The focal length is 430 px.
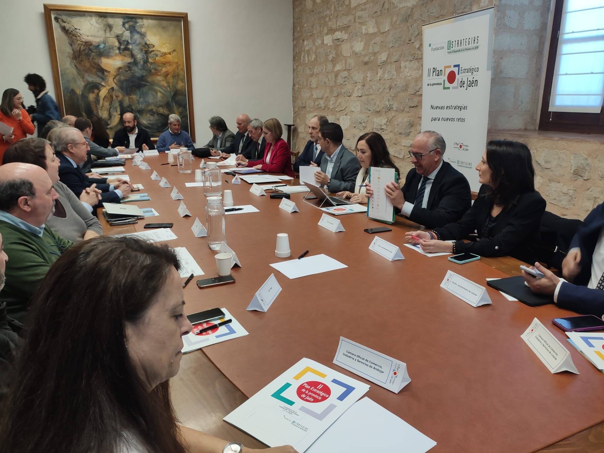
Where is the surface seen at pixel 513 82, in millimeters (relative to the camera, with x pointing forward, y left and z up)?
(3854, -1890, 1288)

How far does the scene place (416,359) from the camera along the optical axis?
4.04 feet

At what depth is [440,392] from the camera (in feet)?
3.57

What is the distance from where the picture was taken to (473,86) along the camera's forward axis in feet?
12.7

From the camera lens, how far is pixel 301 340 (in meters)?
1.33

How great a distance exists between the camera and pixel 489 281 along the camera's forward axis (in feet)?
5.78

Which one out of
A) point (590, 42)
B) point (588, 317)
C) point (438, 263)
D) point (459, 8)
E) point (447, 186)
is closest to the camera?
point (588, 317)

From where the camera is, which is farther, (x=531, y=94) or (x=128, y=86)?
(x=128, y=86)

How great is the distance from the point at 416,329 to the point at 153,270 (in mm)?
956

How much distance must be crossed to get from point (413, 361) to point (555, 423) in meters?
0.36

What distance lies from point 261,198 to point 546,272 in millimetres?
2245

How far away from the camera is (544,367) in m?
1.20

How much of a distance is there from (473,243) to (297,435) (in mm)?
1595

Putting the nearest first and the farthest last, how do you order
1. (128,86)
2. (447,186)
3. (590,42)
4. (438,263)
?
(438,263) < (447,186) < (590,42) < (128,86)

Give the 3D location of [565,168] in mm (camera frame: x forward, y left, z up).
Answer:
(3320, -2026, 443)

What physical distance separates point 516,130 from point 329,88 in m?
3.55

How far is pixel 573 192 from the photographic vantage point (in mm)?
3293

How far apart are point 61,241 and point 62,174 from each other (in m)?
1.29

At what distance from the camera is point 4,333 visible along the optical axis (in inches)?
52.7

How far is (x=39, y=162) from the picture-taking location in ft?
8.13

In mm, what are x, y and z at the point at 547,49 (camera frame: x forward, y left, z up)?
(3797, -2162, 1562)

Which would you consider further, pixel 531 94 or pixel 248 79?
pixel 248 79
